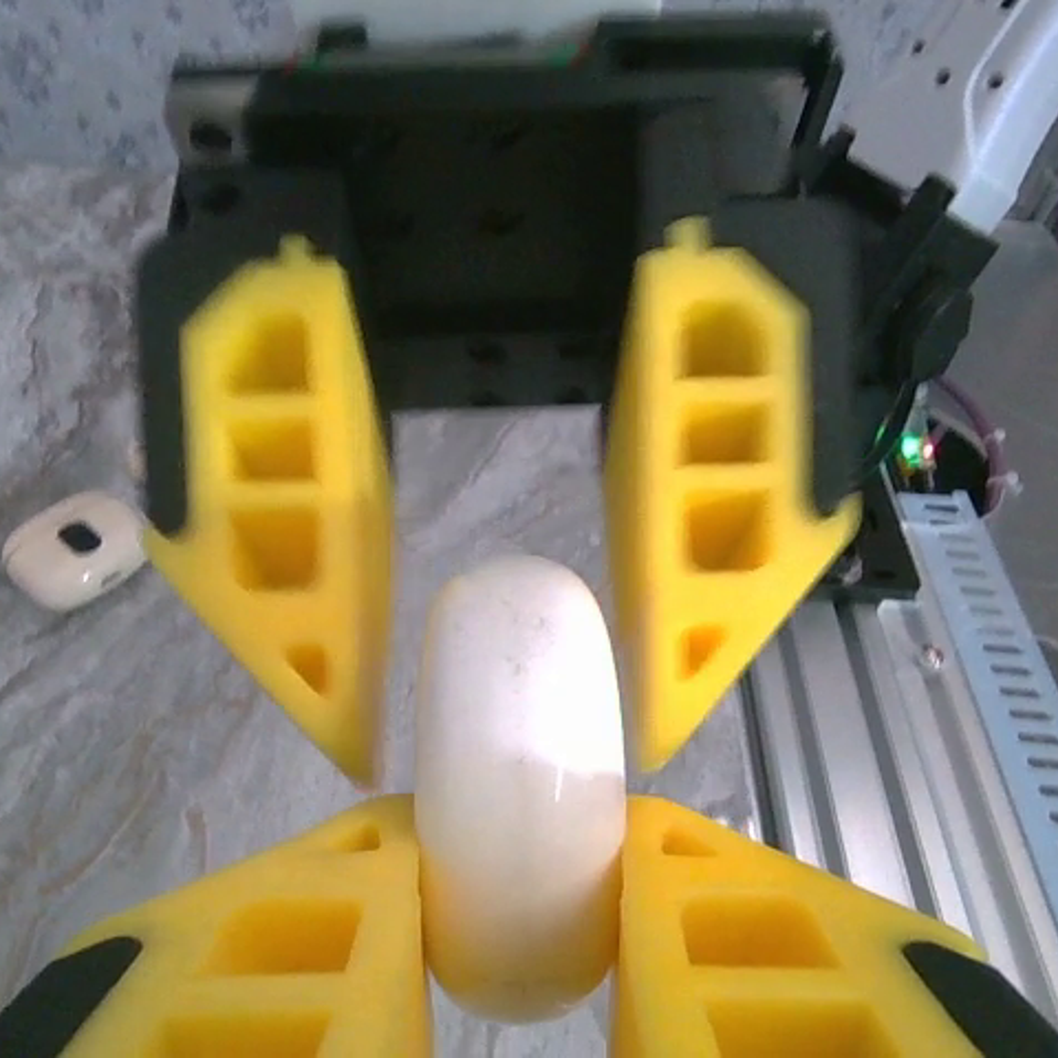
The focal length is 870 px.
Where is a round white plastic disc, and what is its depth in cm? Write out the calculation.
Position in the image: (521, 750)
Edges: (415, 789), (624, 789)
Size in the image = 624 - 415 = 209 px
Actual size ≈ 1.9 cm
Depth = focal length · actual size / size in the image = 870 · 1.9 / 209 = 7.9 cm
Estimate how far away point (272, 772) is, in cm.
30.7
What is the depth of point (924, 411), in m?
0.47
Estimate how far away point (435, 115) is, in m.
0.10
